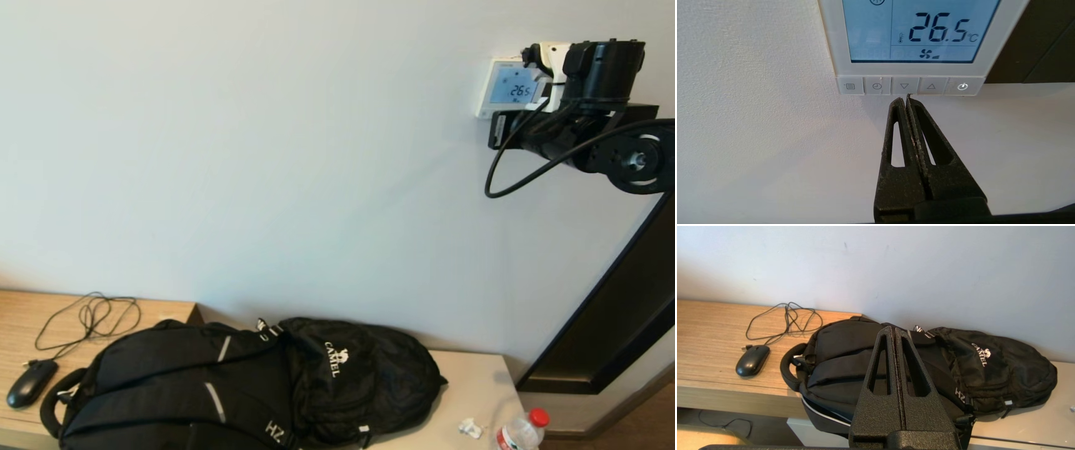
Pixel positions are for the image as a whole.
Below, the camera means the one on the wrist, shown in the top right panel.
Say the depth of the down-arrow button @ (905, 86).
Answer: Roughly 11.8 cm from the viewpoint.
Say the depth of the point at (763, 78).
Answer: Roughly 14.0 cm from the viewpoint.
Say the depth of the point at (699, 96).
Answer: Roughly 15.5 cm from the viewpoint.
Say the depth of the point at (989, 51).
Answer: Roughly 10.1 cm from the viewpoint.
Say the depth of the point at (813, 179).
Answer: Roughly 28.4 cm from the viewpoint.
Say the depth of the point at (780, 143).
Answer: Roughly 21.1 cm from the viewpoint.
